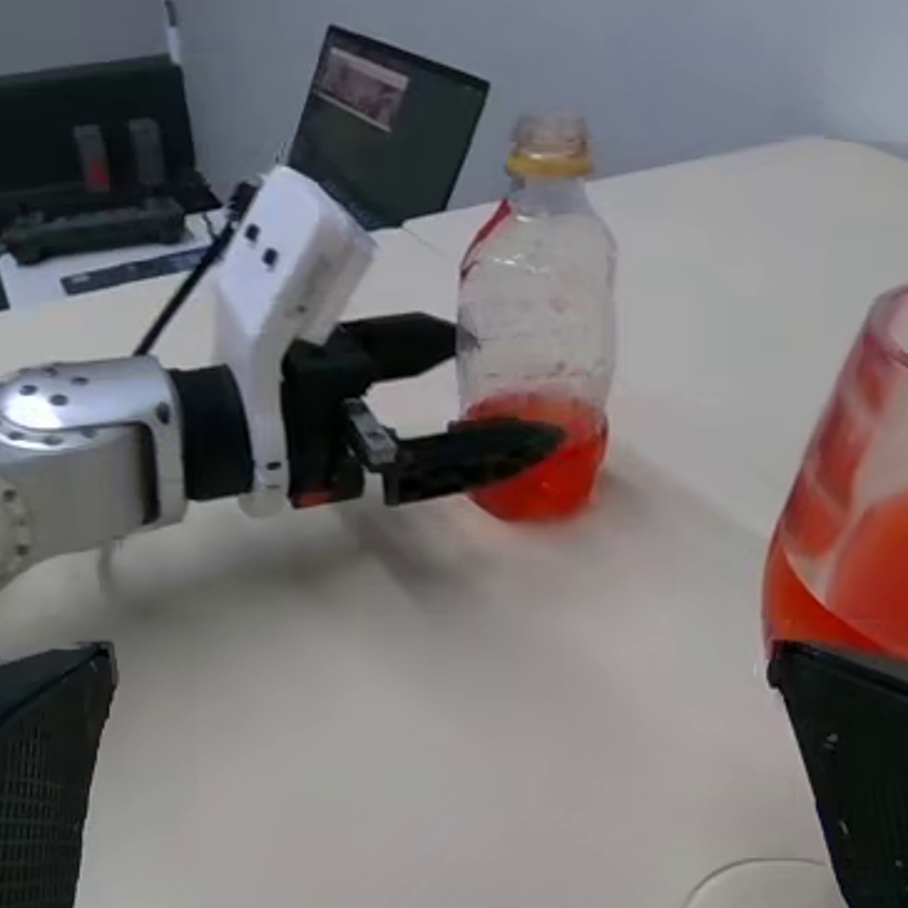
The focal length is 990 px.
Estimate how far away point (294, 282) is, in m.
0.317
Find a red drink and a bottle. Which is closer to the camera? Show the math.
Red drink: at (553, 491), depth ≈ 40.3 cm
Bottle: at (538, 319), depth ≈ 35.8 cm
Depths: 35.8 < 40.3
Closer: bottle
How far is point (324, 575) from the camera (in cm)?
39.7
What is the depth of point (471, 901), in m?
0.279
